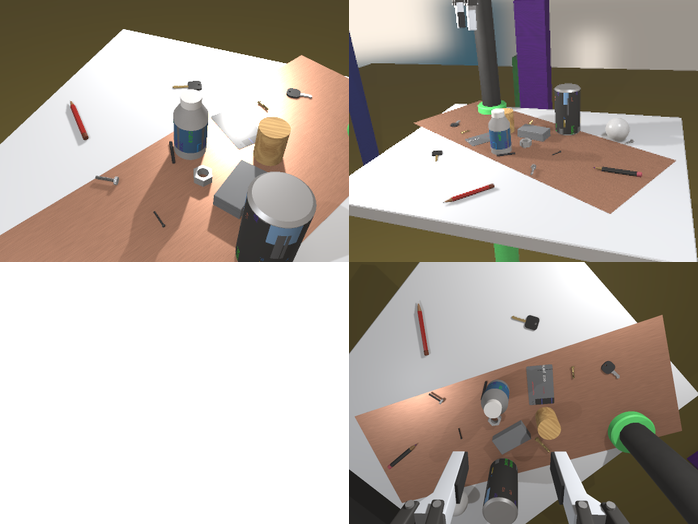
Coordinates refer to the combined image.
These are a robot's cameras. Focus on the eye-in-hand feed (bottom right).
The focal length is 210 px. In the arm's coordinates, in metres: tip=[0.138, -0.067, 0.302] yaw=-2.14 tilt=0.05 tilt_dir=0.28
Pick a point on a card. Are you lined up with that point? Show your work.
Card: pixel (540, 384)
Spot straight below the gripper: (514, 372)
Offset right in the picture ≈ 0.055 m
Offset up in the picture ≈ -0.025 m
Picture right, in the arm's axes = (cos(yaw), sin(yaw)) = (cos(-2.14), sin(-2.14)) = (-0.539, -0.842)
Picture up, in the arm's axes = (-sin(yaw), cos(yaw)) = (0.842, -0.539)
Move = offset right × picture right + offset up × picture up = 0.055 × (-0.539, -0.842) + (-0.025) × (0.842, -0.539) = (-0.051, -0.033) m
Target = tip + move = (0.138, -0.067) + (-0.051, -0.033) = (0.087, -0.100) m
Distance to move = √((-0.051)² + (-0.033)²) = 0.061 m
Lined up (within 0.02 m)? 0.061 ≥ 0.02, so no
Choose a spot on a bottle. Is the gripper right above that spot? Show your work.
Bottle: pixel (495, 398)
Spot straight below the gripper: (514, 372)
Offset right in the picture ≈ -0.032 m
Offset up in the picture ≈ -0.025 m
Picture right, in the arm's axes = (cos(yaw), sin(yaw)) = (cos(-2.14), sin(-2.14)) = (-0.539, -0.842)
Picture up, in the arm's axes = (-sin(yaw), cos(yaw)) = (0.842, -0.539)
Move = offset right × picture right + offset up × picture up = -0.032 × (-0.539, -0.842) + (-0.025) × (0.842, -0.539) = (-0.004, 0.040) m
Target = tip + move = (0.138, -0.067) + (-0.004, 0.040) = (0.134, -0.027) m
Distance to move = √((-0.004)² + 0.040²) = 0.040 m
Lined up (within 0.02 m)? 0.040 ≥ 0.02, so no
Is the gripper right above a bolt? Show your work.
Bolt: pixel (572, 372)
Spot straight below the gripper: (514, 372)
Offset right in the picture ≈ 0.119 m
Offset up in the picture ≈ 0.003 m
Picture right, in the arm's axes = (cos(yaw), sin(yaw)) = (cos(-2.14), sin(-2.14)) = (-0.539, -0.842)
Picture up, in the arm's axes = (-sin(yaw), cos(yaw)) = (0.842, -0.539)
Move = offset right × picture right + offset up × picture up = 0.119 × (-0.539, -0.842) + 0.003 × (0.842, -0.539) = (-0.062, -0.102) m
Target = tip + move = (0.138, -0.067) + (-0.062, -0.102) = (0.076, -0.169) m
Distance to move = √((-0.062)² + (-0.102)²) = 0.119 m
Lined up (within 0.02 m)? 0.119 ≥ 0.02, so no
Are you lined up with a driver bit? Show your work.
Driver bit: pixel (483, 388)
Spot straight below the gripper: (514, 372)
Offset right in the picture ≈ -0.065 m
Offset up in the picture ≈ -0.034 m
Picture right, in the arm's axes = (cos(yaw), sin(yaw)) = (cos(-2.14), sin(-2.14)) = (-0.539, -0.842)
Picture up, in the arm's axes = (-sin(yaw), cos(yaw)) = (0.842, -0.539)
Move = offset right × picture right + offset up × picture up = -0.065 × (-0.539, -0.842) + (-0.034) × (0.842, -0.539) = (0.006, 0.073) m
Target = tip + move = (0.138, -0.067) + (0.006, 0.073) = (0.144, 0.006) m
Distance to move = √(0.006² + 0.073²) = 0.073 m
Lined up (within 0.02 m)? 0.073 ≥ 0.02, so no
